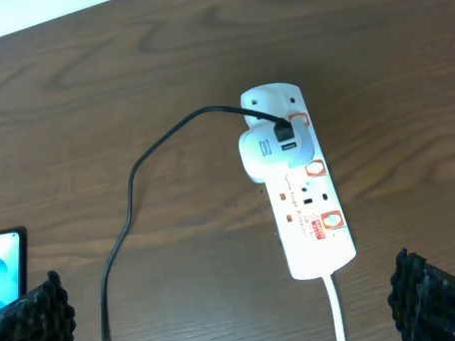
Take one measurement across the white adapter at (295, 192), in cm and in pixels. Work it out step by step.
Physical size ≈ 24.9 cm
Edge pixels: (257, 87), (341, 319)
Apparent size = √((341 - 257)² + (319 - 87)²) = 247 px
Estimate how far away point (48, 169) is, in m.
0.41
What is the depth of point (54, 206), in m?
0.39
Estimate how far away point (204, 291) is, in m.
0.34
